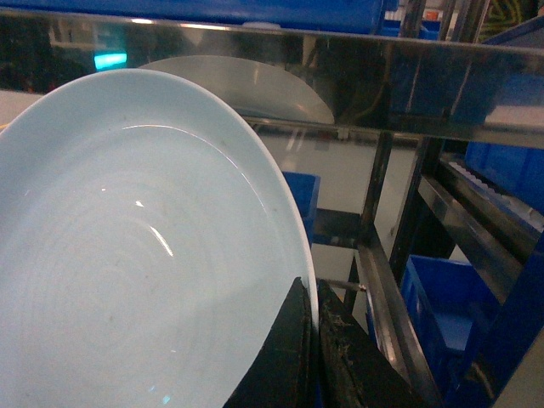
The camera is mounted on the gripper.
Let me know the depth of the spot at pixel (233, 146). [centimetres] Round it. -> Approximately 11 cm.
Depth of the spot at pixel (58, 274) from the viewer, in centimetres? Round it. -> Approximately 14 cm.
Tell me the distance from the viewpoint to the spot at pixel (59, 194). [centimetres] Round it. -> Approximately 15 cm.
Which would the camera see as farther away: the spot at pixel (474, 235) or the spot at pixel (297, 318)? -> The spot at pixel (474, 235).
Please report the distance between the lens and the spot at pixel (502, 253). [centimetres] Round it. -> Approximately 48 cm.
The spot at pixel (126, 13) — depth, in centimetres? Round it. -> Approximately 22 cm.
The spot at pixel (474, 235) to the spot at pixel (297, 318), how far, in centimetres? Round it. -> Approximately 56 cm.
